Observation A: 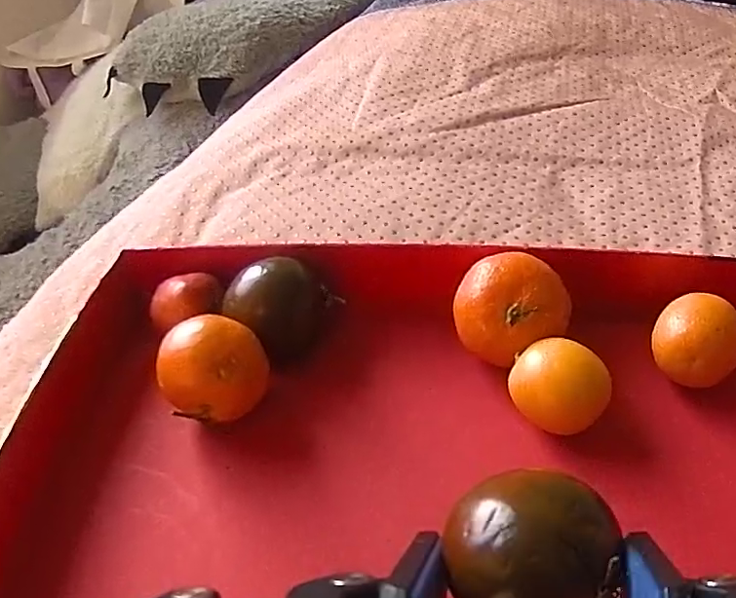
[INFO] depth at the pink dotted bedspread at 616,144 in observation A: 378 mm.
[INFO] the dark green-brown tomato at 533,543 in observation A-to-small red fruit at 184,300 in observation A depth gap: 150 mm.
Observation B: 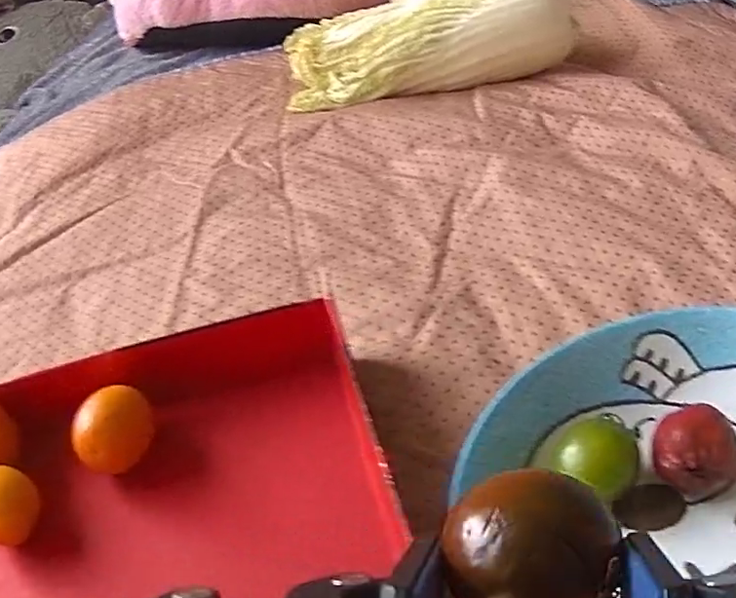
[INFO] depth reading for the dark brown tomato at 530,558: 120 mm.
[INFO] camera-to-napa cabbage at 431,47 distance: 486 mm.
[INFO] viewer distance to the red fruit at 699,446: 224 mm.
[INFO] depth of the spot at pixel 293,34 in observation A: 856 mm.
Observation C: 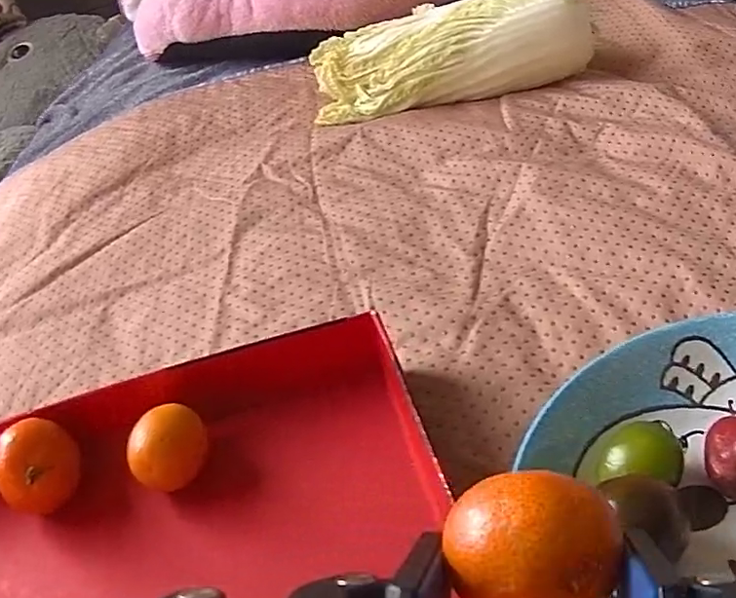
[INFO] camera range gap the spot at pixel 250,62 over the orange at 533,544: 519 mm.
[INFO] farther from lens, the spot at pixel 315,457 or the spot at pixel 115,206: The spot at pixel 115,206.
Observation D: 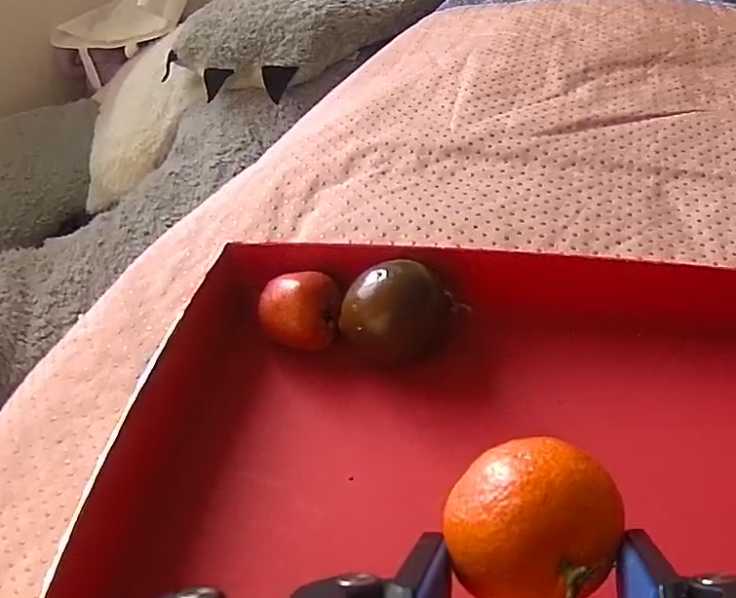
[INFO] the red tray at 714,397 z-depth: 236 mm.
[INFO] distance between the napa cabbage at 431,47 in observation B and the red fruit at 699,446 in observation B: 354 mm.
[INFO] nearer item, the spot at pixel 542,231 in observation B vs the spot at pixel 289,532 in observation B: The spot at pixel 289,532 in observation B.
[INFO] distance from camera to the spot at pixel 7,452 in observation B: 273 mm.
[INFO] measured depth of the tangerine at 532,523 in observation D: 127 mm.
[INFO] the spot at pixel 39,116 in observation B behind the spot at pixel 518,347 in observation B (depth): 333 mm.
